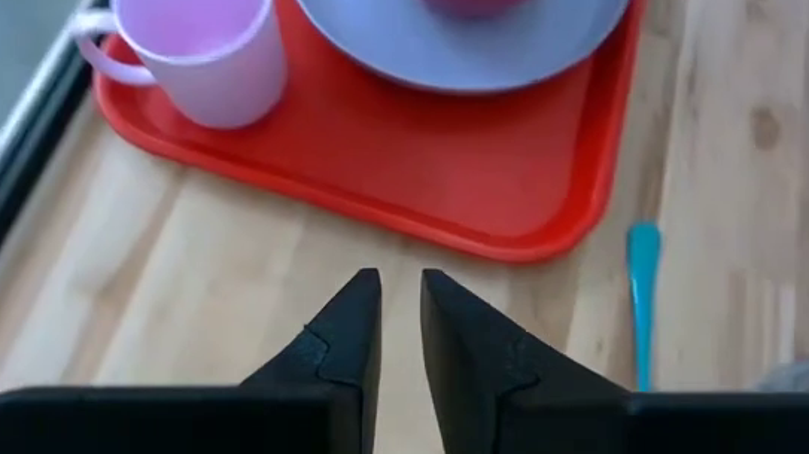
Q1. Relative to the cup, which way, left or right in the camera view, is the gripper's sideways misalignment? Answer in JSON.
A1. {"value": "right"}

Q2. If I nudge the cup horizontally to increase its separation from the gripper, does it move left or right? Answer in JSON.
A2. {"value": "left"}

